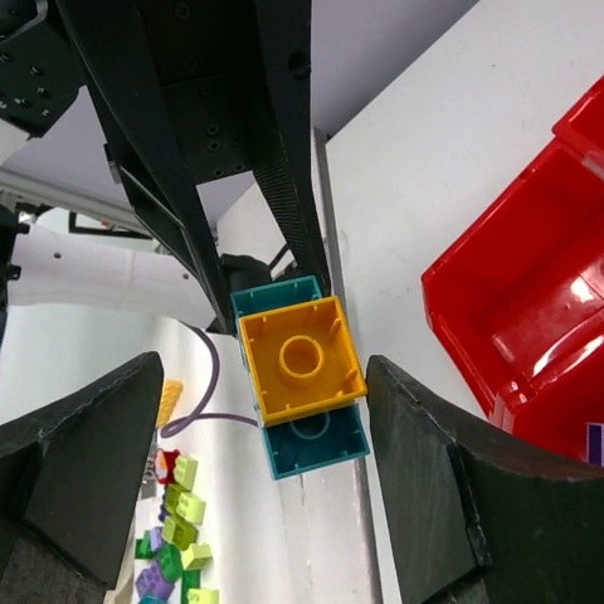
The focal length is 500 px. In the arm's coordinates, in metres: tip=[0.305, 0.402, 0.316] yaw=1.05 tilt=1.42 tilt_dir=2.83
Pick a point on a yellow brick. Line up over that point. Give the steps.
Yellow brick: at (298, 356)
Where the gripper would land: (262, 360)
Error right in the image ≈ 0.005 m
Error up in the image ≈ 0.002 m
Image right, in the arm's axes = (cos(yaw), sin(yaw)) = (cos(1.05), sin(1.05)) = (0.498, 0.867)
Image up, in the arm's axes = (-sin(yaw), cos(yaw)) = (-0.867, 0.498)
Move = error right * image right + error up * image up = 0.005 * (0.498, 0.867) + 0.002 * (-0.867, 0.498) = (0.001, 0.005) m
Target = tip + move = (0.305, 0.402) + (0.001, 0.005) = (0.306, 0.407) m
Distance to move = sqrt(0.001^2 + 0.005^2) = 0.005 m
Lined up before moving (within 0.02 m)? 0.005 < 0.02, so yes
